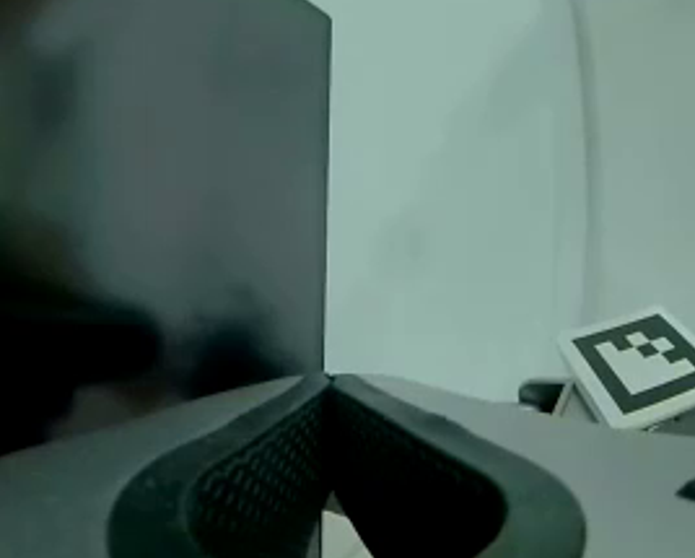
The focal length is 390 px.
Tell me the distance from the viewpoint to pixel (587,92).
About 31.4 cm.

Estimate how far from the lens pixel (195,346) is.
About 12.3 cm.

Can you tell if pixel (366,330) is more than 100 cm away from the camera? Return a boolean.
False

